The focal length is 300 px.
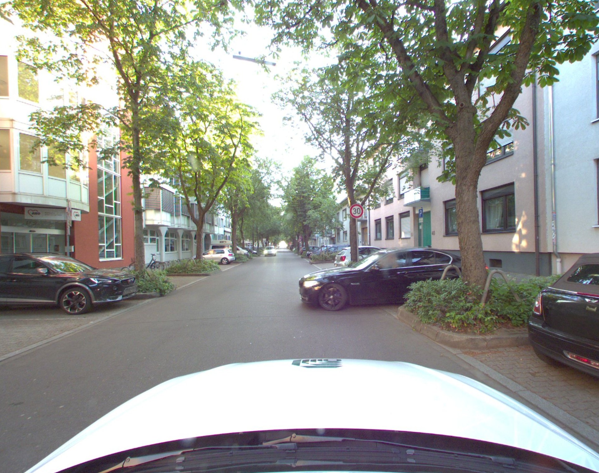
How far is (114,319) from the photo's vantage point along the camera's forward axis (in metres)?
7.15

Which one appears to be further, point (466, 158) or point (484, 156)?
point (466, 158)

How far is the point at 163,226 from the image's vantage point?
1031 inches

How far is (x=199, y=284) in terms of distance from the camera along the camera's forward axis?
44.6ft

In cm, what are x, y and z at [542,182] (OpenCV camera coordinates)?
(844, -185, 1015)

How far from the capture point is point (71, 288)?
785cm

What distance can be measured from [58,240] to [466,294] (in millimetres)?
19444

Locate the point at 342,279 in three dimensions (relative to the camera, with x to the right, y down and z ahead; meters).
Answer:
(1.04, 1.02, 7.17)

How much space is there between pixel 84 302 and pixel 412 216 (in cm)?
1878

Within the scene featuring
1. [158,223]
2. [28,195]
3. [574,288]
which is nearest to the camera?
[574,288]

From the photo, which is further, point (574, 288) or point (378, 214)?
point (378, 214)

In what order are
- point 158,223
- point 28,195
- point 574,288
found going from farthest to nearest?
1. point 158,223
2. point 28,195
3. point 574,288

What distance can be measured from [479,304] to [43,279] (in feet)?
31.7

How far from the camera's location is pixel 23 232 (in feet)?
46.3

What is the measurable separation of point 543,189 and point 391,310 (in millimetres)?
7810

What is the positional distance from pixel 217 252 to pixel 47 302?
21.0m

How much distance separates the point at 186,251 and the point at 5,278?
2839 centimetres

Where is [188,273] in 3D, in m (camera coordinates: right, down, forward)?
(-6.19, 2.07, 17.44)

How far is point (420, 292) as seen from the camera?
596cm

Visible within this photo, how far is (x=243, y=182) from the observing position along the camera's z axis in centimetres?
1995

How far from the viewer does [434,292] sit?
556 cm

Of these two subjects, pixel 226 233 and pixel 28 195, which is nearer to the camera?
pixel 28 195

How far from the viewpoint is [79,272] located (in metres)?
8.24
